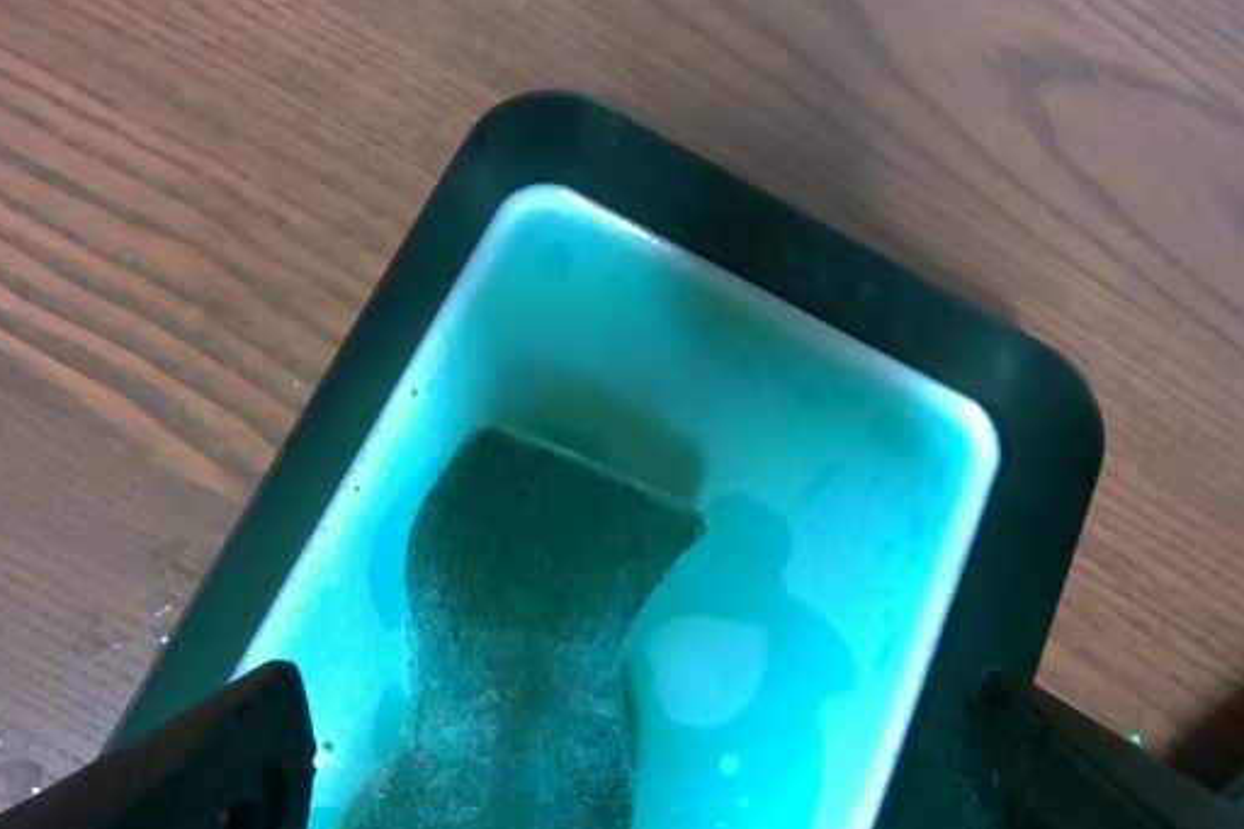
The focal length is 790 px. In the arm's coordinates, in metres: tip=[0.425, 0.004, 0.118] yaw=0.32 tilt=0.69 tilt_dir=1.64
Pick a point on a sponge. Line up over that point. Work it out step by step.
Sponge: pixel (547, 540)
Where the gripper would land: (551, 652)
Offset right in the picture ≈ -0.002 m
Offset up in the picture ≈ 0.026 m
Picture right, in the arm's axes = (cos(yaw), sin(yaw)) = (cos(0.32), sin(0.32)) = (0.949, 0.315)
Picture up, in the arm's axes = (-sin(yaw), cos(yaw)) = (-0.315, 0.949)
Move = offset right × picture right + offset up × picture up = -0.002 × (0.949, 0.315) + 0.026 × (-0.315, 0.949) = (-0.010, 0.024) m
Goal = tip + move = (0.425, 0.004) + (-0.010, 0.024) = (0.415, 0.028) m
Distance to move = √((-0.010)² + 0.024²) = 0.026 m
Already lined up (within 0.02 m)? 0.026 ≥ 0.02, so no
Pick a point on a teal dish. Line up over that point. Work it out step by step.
Teal dish: pixel (618, 309)
Where the gripper would land: (551, 652)
Offset right in the picture ≈ 0.019 m
Offset up in the picture ≈ 0.095 m
Picture right, in the arm's axes = (cos(yaw), sin(yaw)) = (cos(0.32), sin(0.32)) = (0.949, 0.315)
Picture up, in the arm's axes = (-sin(yaw), cos(yaw)) = (-0.315, 0.949)
Move = offset right × picture right + offset up × picture up = 0.019 × (0.949, 0.315) + 0.095 × (-0.315, 0.949) = (-0.012, 0.096) m
Goal = tip + move = (0.425, 0.004) + (-0.012, 0.096) = (0.413, 0.100) m
Distance to move = √((-0.012)² + 0.096²) = 0.097 m
Already lined up (within 0.02 m)? 0.097 ≥ 0.02, so no
